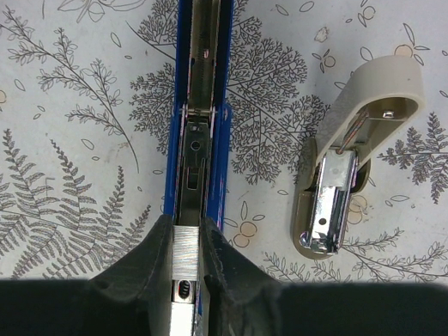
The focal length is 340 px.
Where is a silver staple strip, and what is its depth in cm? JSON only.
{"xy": [186, 235], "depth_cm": 15.9}
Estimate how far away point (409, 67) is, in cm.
10.7
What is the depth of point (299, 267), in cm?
19.4
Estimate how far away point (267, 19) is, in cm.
17.0
